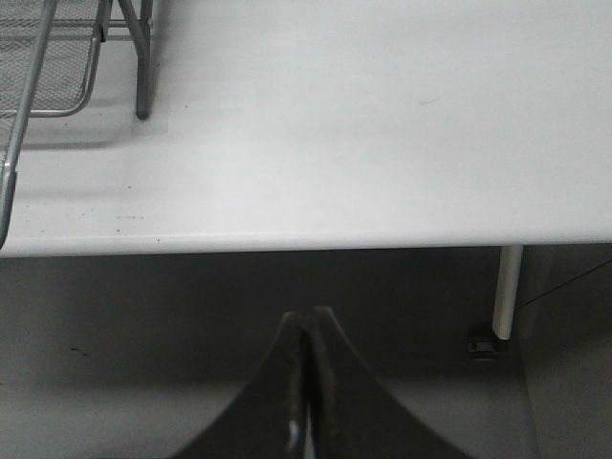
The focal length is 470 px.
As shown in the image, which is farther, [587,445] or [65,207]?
[587,445]

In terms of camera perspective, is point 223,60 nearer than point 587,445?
Yes

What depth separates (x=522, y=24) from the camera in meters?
0.444

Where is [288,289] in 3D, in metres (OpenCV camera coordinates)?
(-0.033, 0.159, 1.055)

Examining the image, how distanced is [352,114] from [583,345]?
539 mm

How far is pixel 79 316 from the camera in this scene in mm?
1050

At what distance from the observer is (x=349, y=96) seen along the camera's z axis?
41.4 centimetres

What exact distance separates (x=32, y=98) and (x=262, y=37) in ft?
0.758

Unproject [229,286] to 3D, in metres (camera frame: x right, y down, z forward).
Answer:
(-0.161, 0.148, 1.026)

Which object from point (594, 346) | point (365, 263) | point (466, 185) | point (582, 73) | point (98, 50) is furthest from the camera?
point (365, 263)

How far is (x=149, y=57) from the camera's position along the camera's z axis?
1.370ft

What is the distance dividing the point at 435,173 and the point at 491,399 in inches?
29.79

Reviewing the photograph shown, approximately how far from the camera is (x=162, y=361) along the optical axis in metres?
1.015

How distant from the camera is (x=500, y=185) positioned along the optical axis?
1.242 feet

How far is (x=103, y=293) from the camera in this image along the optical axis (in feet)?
3.487

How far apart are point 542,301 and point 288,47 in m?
0.650

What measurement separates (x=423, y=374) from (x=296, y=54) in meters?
0.778

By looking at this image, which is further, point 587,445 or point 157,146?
point 587,445

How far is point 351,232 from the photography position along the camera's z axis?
0.364 meters

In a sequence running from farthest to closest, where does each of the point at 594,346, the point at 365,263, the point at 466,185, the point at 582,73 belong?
the point at 365,263, the point at 594,346, the point at 582,73, the point at 466,185

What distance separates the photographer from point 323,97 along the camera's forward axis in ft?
1.358

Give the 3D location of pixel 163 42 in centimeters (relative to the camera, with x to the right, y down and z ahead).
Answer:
(-12.8, -16.2, 43.8)

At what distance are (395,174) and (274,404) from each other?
0.327 meters
